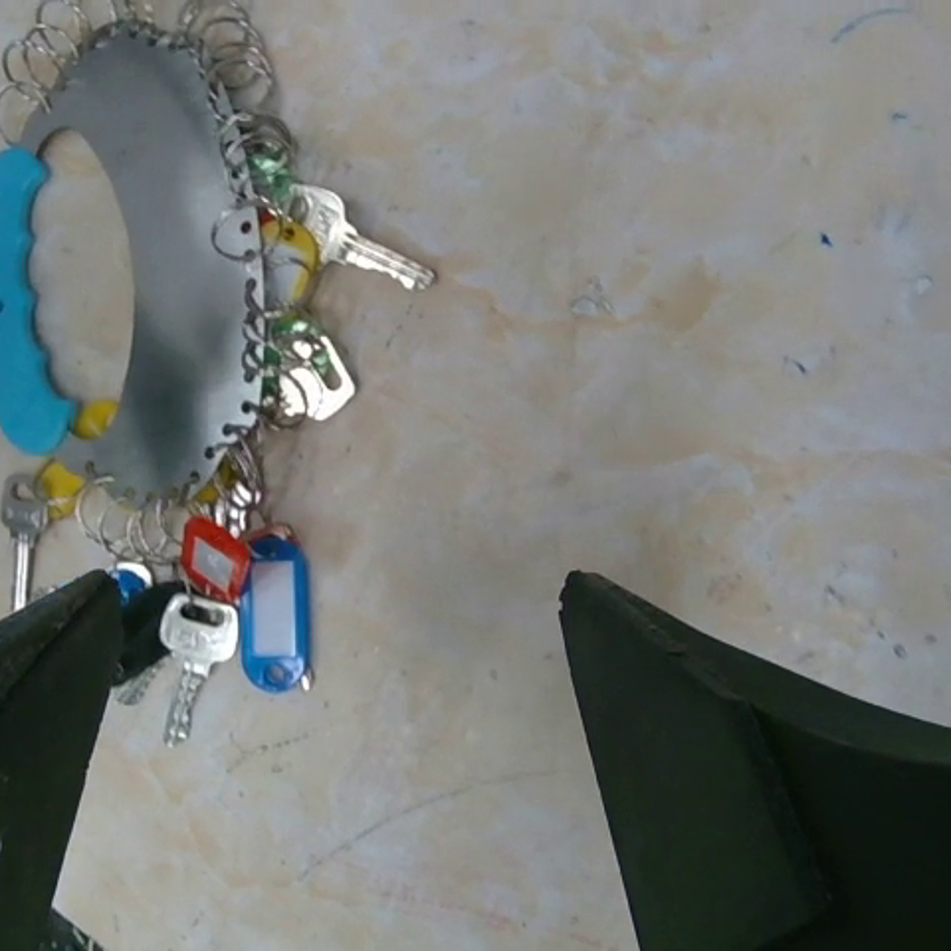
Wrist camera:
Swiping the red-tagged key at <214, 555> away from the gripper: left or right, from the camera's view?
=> Left
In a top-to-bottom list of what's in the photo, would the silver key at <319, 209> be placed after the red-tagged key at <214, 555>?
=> No
